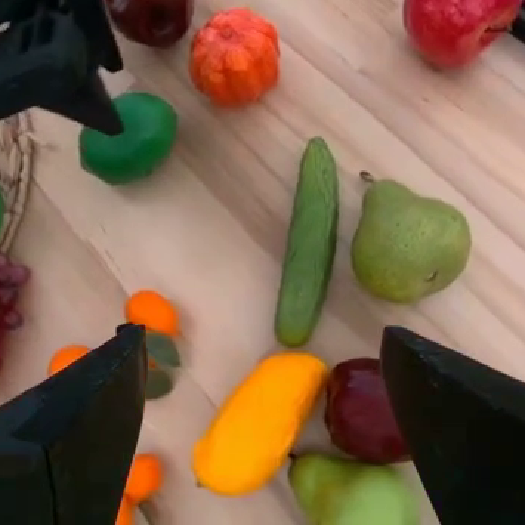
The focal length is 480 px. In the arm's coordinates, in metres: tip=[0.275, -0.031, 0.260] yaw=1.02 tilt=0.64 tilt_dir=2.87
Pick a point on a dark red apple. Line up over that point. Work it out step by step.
Dark red apple: at (358, 411)
Spot straight below the gripper: (310, 373)
Gap right in the image: about 0.030 m
Gap up in the image: about -0.024 m
Image right, in the arm's axes = (cos(yaw), sin(yaw)) = (cos(1.02), sin(1.02)) = (0.523, 0.852)
Image up, in the arm's axes = (-sin(yaw), cos(yaw)) = (-0.852, 0.523)
Move = gap right * image right + gap up * image up = 0.030 * (0.523, 0.852) + (-0.024) * (-0.852, 0.523) = (0.036, 0.013) m
New position = tip + move = (0.275, -0.031) + (0.036, 0.013) = (0.311, -0.018) m
Distance to move = sqrt(0.036^2 + 0.013^2) = 0.038 m
Lined up already (within 0.02 m)? 0.038 >= 0.02, so no
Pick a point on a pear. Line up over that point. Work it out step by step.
Pear: at (411, 244)
Spot straight below the gripper: (310, 373)
Gap right in the image: about 0.070 m
Gap up in the image: about 0.079 m
Image right, in the arm's axes = (cos(yaw), sin(yaw)) = (cos(1.02), sin(1.02)) = (0.523, 0.852)
Image up, in the arm's axes = (-sin(yaw), cos(yaw)) = (-0.852, 0.523)
Move = gap right * image right + gap up * image up = 0.070 * (0.523, 0.852) + 0.079 * (-0.852, 0.523) = (-0.031, 0.101) m
New position = tip + move = (0.275, -0.031) + (-0.031, 0.101) = (0.244, 0.070) m
Distance to move = sqrt((-0.031)^2 + 0.101^2) = 0.106 m
Lined up already (within 0.02 m)? 0.106 >= 0.02, so no
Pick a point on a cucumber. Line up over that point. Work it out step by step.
Cucumber: at (312, 227)
Spot straight below the gripper: (310, 373)
Gap right in the image: about 0.007 m
Gap up in the image: about 0.107 m
Image right, in the arm's axes = (cos(yaw), sin(yaw)) = (cos(1.02), sin(1.02)) = (0.523, 0.852)
Image up, in the arm's axes = (-sin(yaw), cos(yaw)) = (-0.852, 0.523)
Move = gap right * image right + gap up * image up = 0.007 * (0.523, 0.852) + 0.107 * (-0.852, 0.523) = (-0.088, 0.062) m
New position = tip + move = (0.275, -0.031) + (-0.088, 0.062) = (0.187, 0.031) m
Distance to move = sqrt((-0.088)^2 + 0.062^2) = 0.108 m
Lined up already (within 0.02 m)? 0.108 >= 0.02, so no
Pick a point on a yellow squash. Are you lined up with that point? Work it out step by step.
Yellow squash: at (244, 448)
Spot straight below the gripper: (310, 373)
Gap right in the image: about -0.044 m
Gap up in the image: about -0.048 m
Image right, in the arm's axes = (cos(yaw), sin(yaw)) = (cos(1.02), sin(1.02)) = (0.523, 0.852)
Image up, in the arm's axes = (-sin(yaw), cos(yaw)) = (-0.852, 0.523)
Move = gap right * image right + gap up * image up = -0.044 * (0.523, 0.852) + (-0.048) * (-0.852, 0.523) = (0.018, -0.063) m
New position = tip + move = (0.275, -0.031) + (0.018, -0.063) = (0.293, -0.094) m
Distance to move = sqrt(0.018^2 + (-0.063)^2) = 0.066 m
Lined up (within 0.02 m)? 0.066 >= 0.02, so no
